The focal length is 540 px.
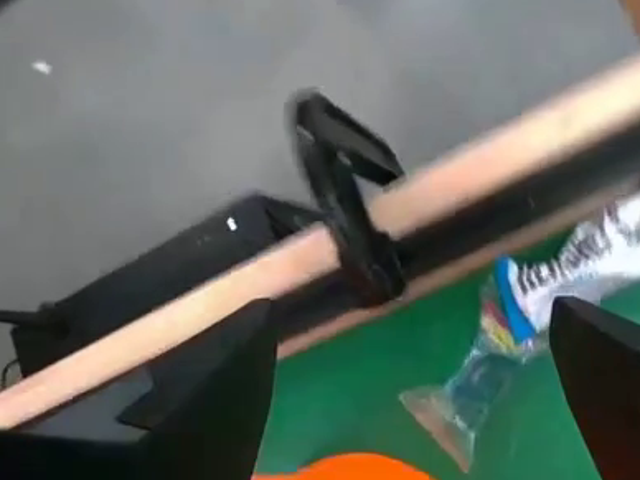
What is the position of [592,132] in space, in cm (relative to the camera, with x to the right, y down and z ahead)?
(11.3, -4.4, 21.1)

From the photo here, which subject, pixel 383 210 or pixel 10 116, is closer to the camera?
pixel 383 210

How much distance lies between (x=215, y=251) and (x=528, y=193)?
0.552 metres

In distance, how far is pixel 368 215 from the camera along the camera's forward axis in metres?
0.227

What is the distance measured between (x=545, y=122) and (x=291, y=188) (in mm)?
1022

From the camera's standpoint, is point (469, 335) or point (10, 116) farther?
point (10, 116)

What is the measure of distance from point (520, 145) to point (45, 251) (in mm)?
1528

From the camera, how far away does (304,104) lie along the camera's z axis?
237 millimetres

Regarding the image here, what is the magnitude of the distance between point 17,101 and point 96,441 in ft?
5.905

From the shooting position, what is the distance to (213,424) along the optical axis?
7.6 cm

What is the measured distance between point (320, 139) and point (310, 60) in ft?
3.519

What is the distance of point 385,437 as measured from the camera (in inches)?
9.71

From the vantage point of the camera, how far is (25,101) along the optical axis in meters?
1.585

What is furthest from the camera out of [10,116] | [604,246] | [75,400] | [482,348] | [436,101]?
[10,116]

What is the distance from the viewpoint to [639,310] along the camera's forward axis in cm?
20.7

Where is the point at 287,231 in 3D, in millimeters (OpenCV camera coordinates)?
(-39, -11, 686)

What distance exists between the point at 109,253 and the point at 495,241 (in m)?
1.354

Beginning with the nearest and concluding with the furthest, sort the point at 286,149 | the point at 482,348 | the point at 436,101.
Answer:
the point at 482,348 → the point at 436,101 → the point at 286,149

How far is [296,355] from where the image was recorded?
26.8 centimetres

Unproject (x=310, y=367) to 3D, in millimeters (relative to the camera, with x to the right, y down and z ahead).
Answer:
(-4, 62, 264)

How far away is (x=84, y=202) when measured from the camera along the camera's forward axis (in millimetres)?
1472

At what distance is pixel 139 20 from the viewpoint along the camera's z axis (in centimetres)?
143.9

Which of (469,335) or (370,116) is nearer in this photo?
(469,335)
